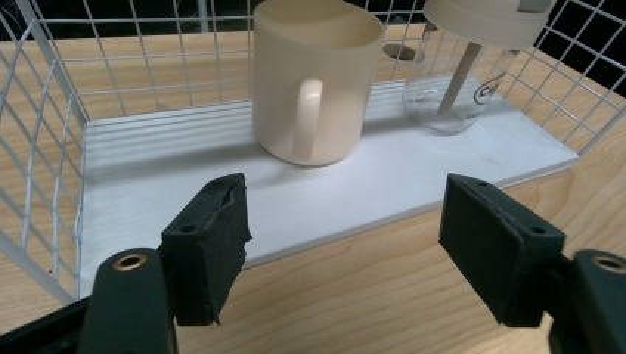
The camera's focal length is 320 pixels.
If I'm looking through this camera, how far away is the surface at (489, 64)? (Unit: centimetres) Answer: 22.8 centimetres or so.
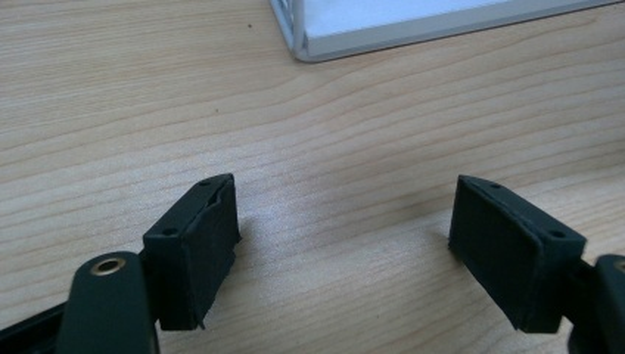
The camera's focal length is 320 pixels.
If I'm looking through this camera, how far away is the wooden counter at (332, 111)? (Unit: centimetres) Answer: 13.2 centimetres or so.
